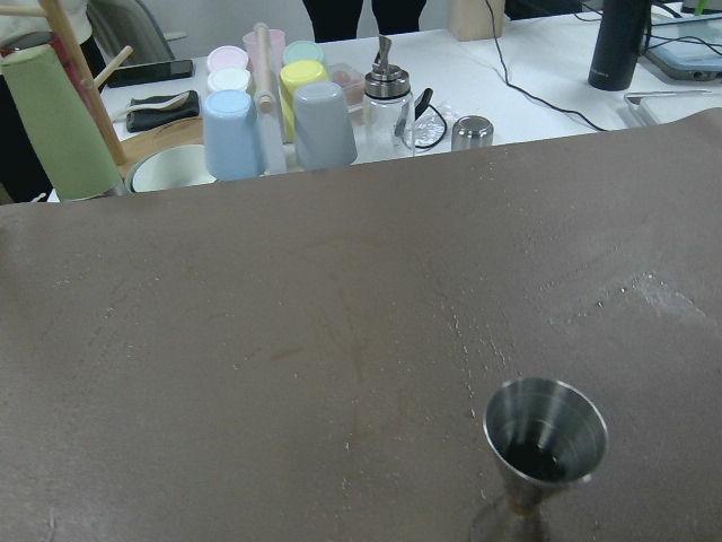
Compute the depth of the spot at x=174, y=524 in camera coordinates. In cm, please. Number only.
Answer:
30.1
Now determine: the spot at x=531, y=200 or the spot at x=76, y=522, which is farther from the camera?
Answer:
spot at x=531, y=200
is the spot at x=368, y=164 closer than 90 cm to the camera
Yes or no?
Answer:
yes
